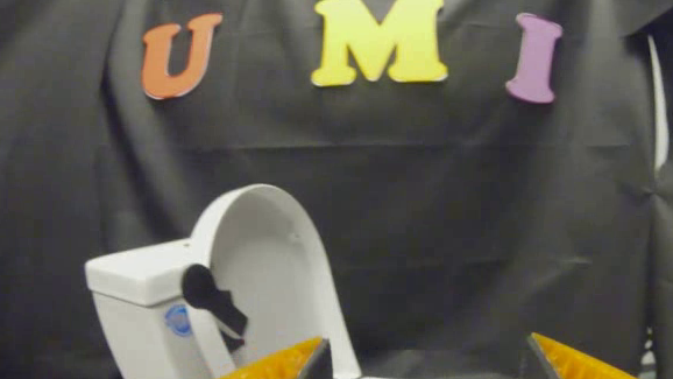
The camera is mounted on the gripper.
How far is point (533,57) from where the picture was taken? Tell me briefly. Close to 91.1 cm.
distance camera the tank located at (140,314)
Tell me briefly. Depth: 34.8 cm.
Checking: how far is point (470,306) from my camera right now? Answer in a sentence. Its depth is about 109.1 cm.
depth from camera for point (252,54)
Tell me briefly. Close to 108.6 cm.
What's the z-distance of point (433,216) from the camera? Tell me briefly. Roughly 107.4 cm from the viewpoint.
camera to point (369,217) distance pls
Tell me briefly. Roughly 110.7 cm from the viewpoint.
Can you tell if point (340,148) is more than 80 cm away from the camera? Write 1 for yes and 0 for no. 1
